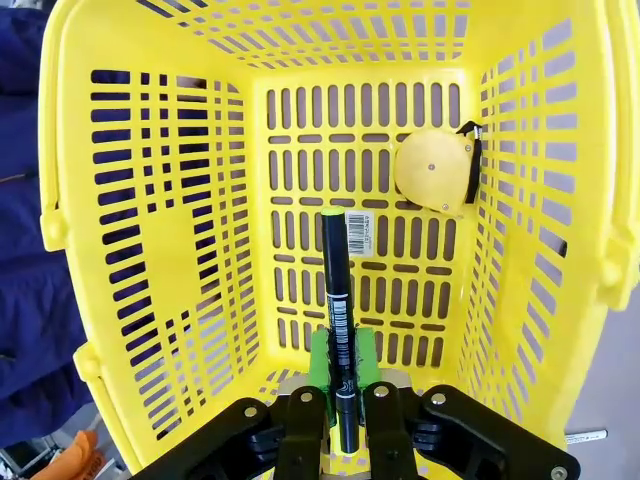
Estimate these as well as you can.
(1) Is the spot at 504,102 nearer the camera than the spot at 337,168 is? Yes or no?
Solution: yes
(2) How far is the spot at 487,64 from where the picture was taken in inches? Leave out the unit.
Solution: 8.1
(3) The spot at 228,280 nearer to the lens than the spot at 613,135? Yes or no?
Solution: no
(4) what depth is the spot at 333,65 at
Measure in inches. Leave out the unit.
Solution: 10.3
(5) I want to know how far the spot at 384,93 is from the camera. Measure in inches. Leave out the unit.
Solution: 10.5
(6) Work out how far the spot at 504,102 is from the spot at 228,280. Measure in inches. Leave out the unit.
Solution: 9.7
